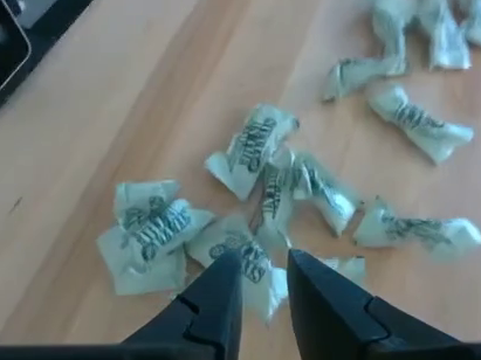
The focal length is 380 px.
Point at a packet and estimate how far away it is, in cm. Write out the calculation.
Location: (438, 136)
Edges: (388, 90), (456, 147)
Apparent size = sqrt((456 - 388)^2 + (147 - 90)^2) = 89 px
Physical size: about 4.9 cm
Depth = focal length * physical size / apparent size = 380 * 4.9 / 89 = 20.9 cm
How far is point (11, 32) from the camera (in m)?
0.19
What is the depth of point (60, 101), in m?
0.21
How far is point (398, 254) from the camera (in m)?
0.19
